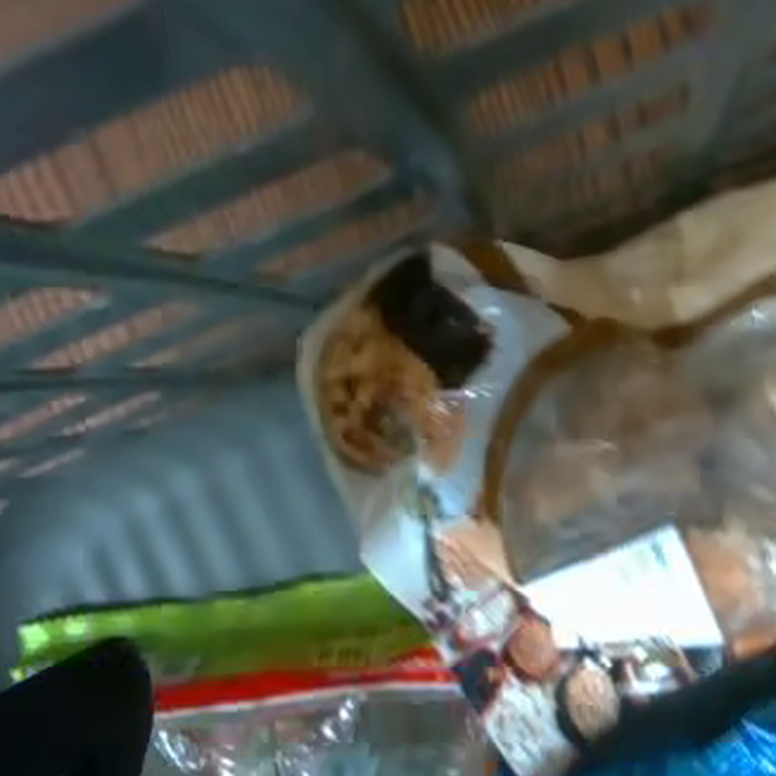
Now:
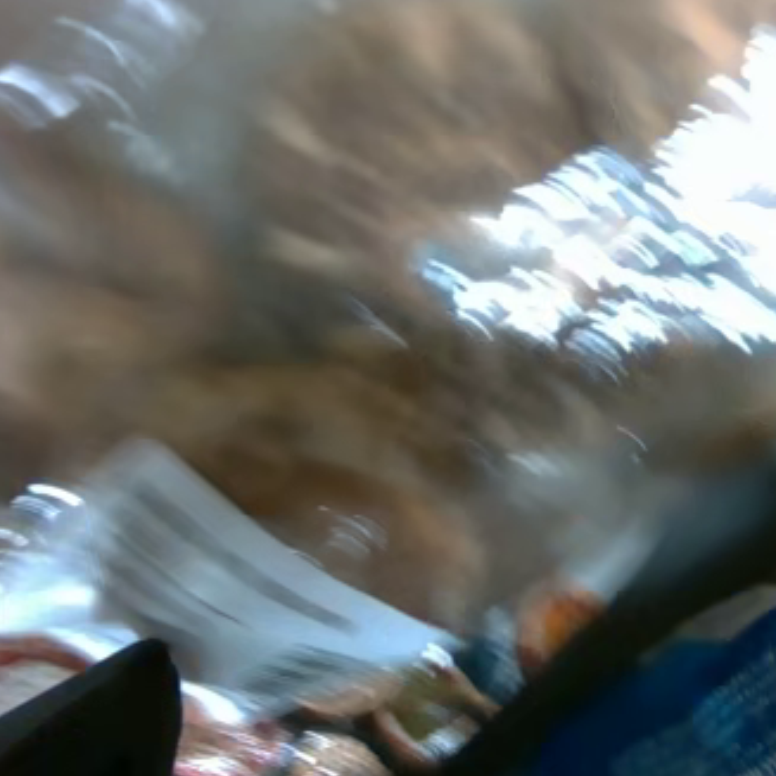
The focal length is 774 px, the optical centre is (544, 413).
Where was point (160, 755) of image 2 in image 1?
on the gripper
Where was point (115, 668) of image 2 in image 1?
on the gripper
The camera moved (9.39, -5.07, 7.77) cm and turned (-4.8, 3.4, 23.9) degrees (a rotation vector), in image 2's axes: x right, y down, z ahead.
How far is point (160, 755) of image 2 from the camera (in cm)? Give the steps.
Same point in image 1: it moves with the camera, so can't triangulate
Depth by eye ≈ 9.1 cm
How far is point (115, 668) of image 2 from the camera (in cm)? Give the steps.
Same point in image 1: it moves with the camera, so can't triangulate
Depth by eye ≈ 8.3 cm
